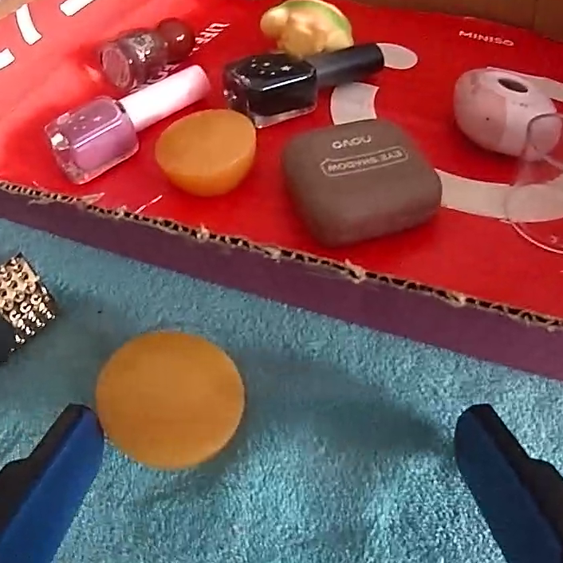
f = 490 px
Keeping the black nail polish near (x=277, y=87) visible while masking the glitter bottle near (x=137, y=53), from which side of the image should a card slide in: right or left?
A: left B: right
-> A
Cropping steadily from the right border, which object starts losing pixels first: the black nail polish near (x=277, y=87) or the orange dome?
A: the orange dome B: the black nail polish
-> B
Is pulling the cylinder near (x=13, y=302) to the right in the photo a way to move it away from the orange dome?
A: no B: yes
-> A
Is the cylinder near (x=13, y=302) closer to the image's left edge than to its right edge?
A: no B: yes
-> B
To centre the glitter bottle near (x=137, y=53) in the next shot, should the wrist yaw right or left?
A: left B: right
-> A
If a waterline drawn on the image rose steadily from its bottom edge, which of the black nail polish near (x=277, y=87) or the orange dome would it reach last?
A: the orange dome B: the black nail polish
-> B
